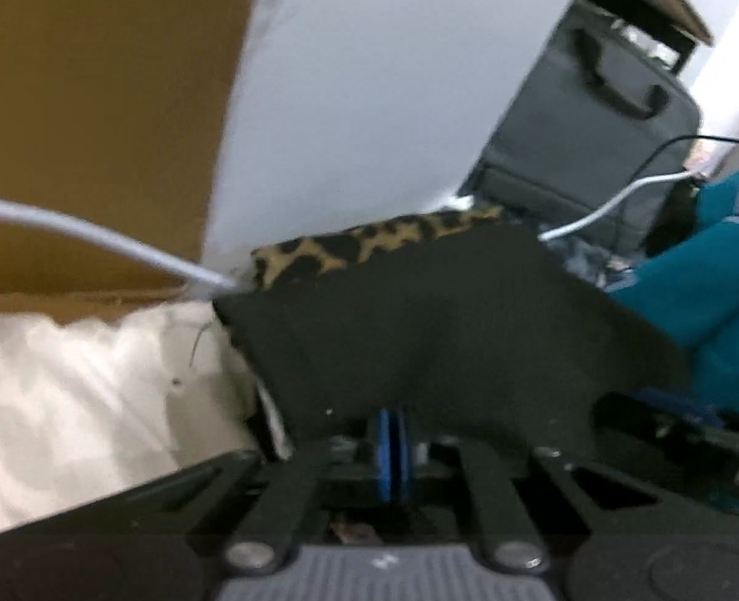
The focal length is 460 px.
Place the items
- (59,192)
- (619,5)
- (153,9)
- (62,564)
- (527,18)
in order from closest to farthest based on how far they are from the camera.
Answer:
1. (62,564)
2. (153,9)
3. (59,192)
4. (527,18)
5. (619,5)

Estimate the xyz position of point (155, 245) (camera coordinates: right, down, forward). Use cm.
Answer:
(-11.7, -3.0, 23.0)

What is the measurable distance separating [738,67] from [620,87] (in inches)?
71.22

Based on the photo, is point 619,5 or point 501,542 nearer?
point 501,542

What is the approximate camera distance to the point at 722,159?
1.548m

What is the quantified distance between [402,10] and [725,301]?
265 millimetres

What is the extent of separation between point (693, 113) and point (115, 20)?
26.49 inches

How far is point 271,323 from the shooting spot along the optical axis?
0.180 metres

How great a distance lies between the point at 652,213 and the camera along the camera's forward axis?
563mm

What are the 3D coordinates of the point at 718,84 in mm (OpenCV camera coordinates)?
(1536, -976, 1413)

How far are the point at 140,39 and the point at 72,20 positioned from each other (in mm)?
29

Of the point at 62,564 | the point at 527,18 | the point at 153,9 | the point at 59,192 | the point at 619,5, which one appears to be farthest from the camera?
the point at 619,5

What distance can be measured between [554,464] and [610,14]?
0.665 metres

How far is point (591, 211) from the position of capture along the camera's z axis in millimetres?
552

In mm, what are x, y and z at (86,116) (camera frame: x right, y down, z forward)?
(-112, -73, 145)

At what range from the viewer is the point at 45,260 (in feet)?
0.646

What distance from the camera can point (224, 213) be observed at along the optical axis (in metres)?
0.256

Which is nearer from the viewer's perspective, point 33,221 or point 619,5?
point 33,221

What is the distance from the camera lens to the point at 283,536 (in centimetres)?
6.3

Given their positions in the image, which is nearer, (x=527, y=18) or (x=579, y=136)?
(x=527, y=18)

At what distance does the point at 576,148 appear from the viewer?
1.631 feet

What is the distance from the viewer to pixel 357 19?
7.72 inches
